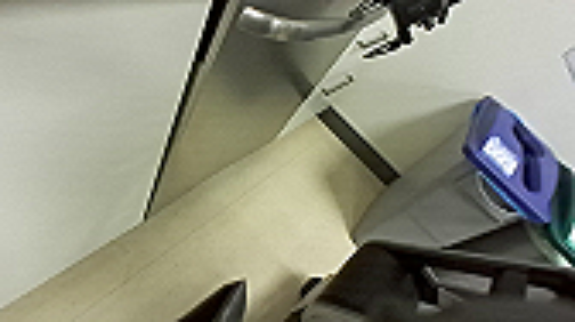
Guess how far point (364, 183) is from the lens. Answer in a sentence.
From the viewpoint of this photo, point (364, 183) is 1.66m away.
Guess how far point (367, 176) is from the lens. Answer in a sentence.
From the viewpoint of this photo, point (367, 176) is 1.70m away.
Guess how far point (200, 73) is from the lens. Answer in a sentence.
From the viewpoint of this photo, point (200, 73) is 0.48m away.
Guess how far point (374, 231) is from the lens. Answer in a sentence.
From the viewpoint of this photo, point (374, 231) is 1.25m away.
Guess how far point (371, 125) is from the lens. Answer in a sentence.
From the viewpoint of this photo, point (371, 125) is 1.62m away.
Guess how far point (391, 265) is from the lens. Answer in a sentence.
From the viewpoint of this photo, point (391, 265) is 0.48m away.
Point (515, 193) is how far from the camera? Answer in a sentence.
The estimated depth of point (515, 193) from the camera is 0.85m.
